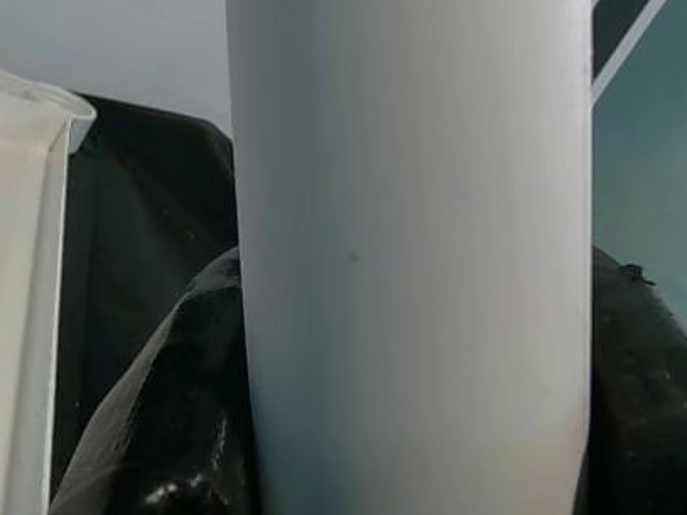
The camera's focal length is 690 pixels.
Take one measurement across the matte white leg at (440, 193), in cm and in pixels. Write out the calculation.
Physical size ~ 3.1 cm
Endpoints: (239, 194), (590, 193)
Apparent size = sqrt((590 - 239)**2 + (194 - 193)**2) = 351 px
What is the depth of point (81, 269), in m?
0.387
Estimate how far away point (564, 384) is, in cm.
5.9
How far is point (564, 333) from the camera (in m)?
0.059
